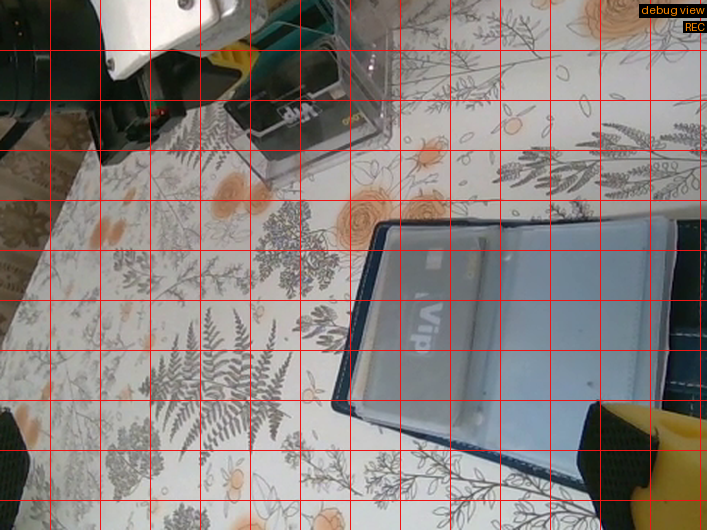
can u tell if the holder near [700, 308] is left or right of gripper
right
